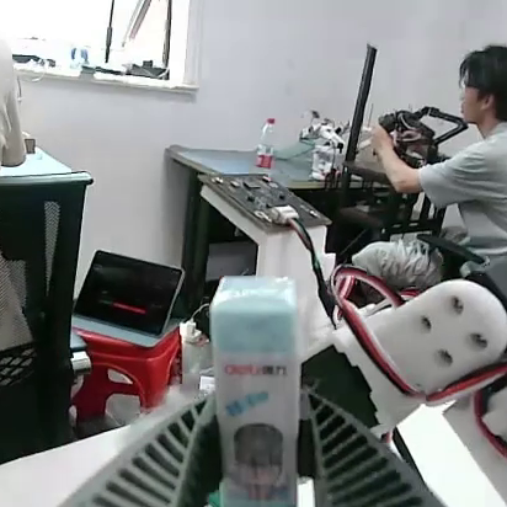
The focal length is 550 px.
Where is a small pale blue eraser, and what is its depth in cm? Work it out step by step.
Position in the image: (257, 407)
Edge pixels: (218, 419), (298, 419)
Span in the image = 298 − 218 = 80 px
Real span ≈ 1.7 cm
Depth = focal length × real span / span in the image = 550 × 1.7 / 80 = 11.7 cm
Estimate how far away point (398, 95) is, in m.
2.661
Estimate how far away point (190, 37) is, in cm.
207.5
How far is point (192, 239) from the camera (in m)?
2.221
